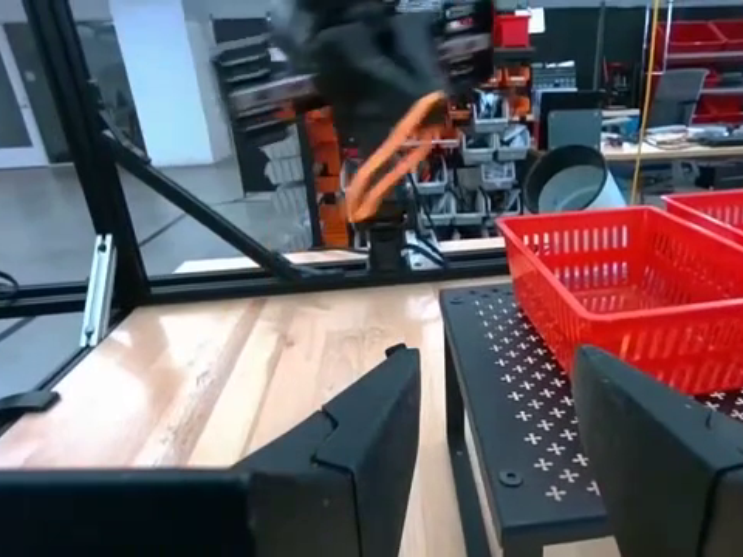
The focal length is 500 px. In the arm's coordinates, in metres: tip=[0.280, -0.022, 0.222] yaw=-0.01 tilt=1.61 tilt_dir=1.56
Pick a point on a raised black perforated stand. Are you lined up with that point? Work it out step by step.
Raised black perforated stand: pixel (523, 410)
Spot straight below the gripper: below the picture
Gap right in the picture ≈ 0.021 m
Gap up in the picture ≈ 0.107 m
Picture right, in the arm's axes = (cos(yaw), sin(yaw)) = (cos(-0.01), sin(-0.01)) = (1.000, -0.010)
Picture up, in the arm's axes = (-sin(yaw), cos(yaw)) = (0.010, 1.000)
Move = gap right × picture right + gap up × picture up = 0.021 × (1.000, -0.010) + 0.107 × (0.010, 1.000) = (0.022, 0.107) m
Goal = tip + move = (0.280, -0.022) + (0.022, 0.107) = (0.302, 0.085) m
Length of the move = √(0.022² + 0.107²) = 0.109 m
Lined up (within 0.02 m)? 0.109 ≥ 0.02, so no
